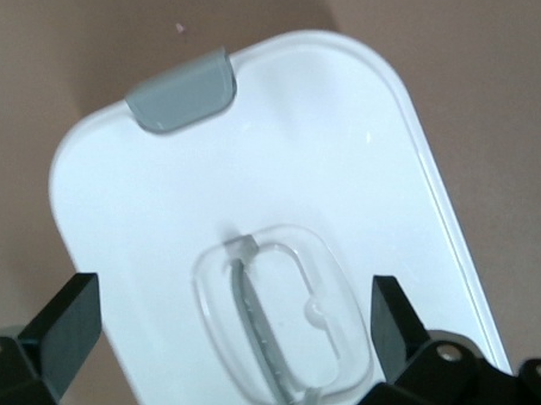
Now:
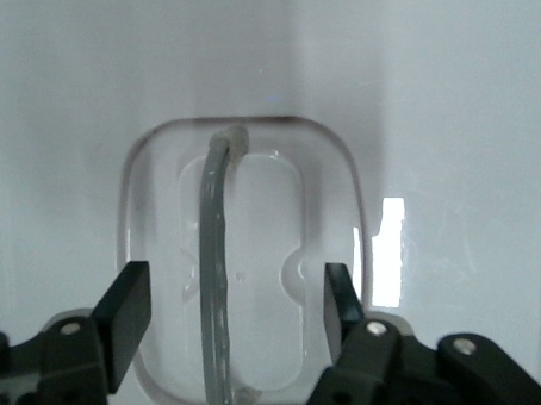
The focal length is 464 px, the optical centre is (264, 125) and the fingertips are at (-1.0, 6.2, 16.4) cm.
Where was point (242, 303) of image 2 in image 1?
[287, 339]
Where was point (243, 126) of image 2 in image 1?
[250, 238]
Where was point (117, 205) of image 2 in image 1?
[194, 305]
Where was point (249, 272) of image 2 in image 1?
[285, 320]
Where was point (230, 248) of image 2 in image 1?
[268, 310]
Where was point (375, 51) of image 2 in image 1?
[309, 174]
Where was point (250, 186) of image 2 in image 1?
[267, 271]
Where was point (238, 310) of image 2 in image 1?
[287, 343]
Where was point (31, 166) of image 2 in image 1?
[139, 298]
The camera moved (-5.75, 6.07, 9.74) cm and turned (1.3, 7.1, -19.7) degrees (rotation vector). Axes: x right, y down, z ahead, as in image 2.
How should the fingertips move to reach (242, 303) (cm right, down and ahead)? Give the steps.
Same point in image 1: (287, 339)
Lens distortion: small
With the camera's turn undone = (287, 339) rotated by (-1.3, -7.1, 19.7) degrees = (153, 339)
Parallax in x = 153 - 242 = -89 px
Pixels from centre = 153 - 264 = -111 px
Depth = (focal length * move right - pixels from centre * move ahead) / parallax = (464 * (-5.75) - (-111) * 9.74) / (-89) = (-2668 - (-1081.14)) / (-89) = -1586.86 / (-89) = 17.8 cm
Right of the camera = (x - centre x) * depth / focal length = (242 - 264) * 17.8 / 464 = -0.8 cm
Down from the camera = (y - centre y) * depth / focal length = (303 - 125) * 17.8 / 464 = 6.8 cm
From the fingertips = (right, down, depth) - fingertips = (-0.8, 6.8, 17.8) - (-1.0, 6.2, 16.4) = (0.2, 0.6, 1.4) cm
Between the fingers? maybe
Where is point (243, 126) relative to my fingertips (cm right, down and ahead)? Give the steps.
Same point in image 1: (250, 238)
Lens distortion: small
With the camera's turn undone = (250, 238) rotated by (-1.3, -7.1, 19.7) degrees = (153, 229)
Parallax in y = 229 - 126 = 103 px
Pixels from centre = 229 - 125 = 104 px
Depth = (focal length * move down - pixels from centre * move ahead) / parallax = (464 * 6.07 - 104 * 9.74) / 103 = (2816.48 - 1012.96) / 103 = 1803.52 / 103 = 17.5 cm
Right of the camera = (x - centre x) * depth / focal length = (243 - 264) * 17.5 / 464 = -0.8 cm
Down from the camera = (y - centre y) * depth / focal length = (126 - 125) * 17.5 / 464 = 0.0 cm
From the fingertips = (right, down, depth) - fingertips = (-0.8, 0.0, 17.5) - (-1.0, 6.2, 16.4) = (0.2, -6.2, 1.1) cm
Between the fingers? no
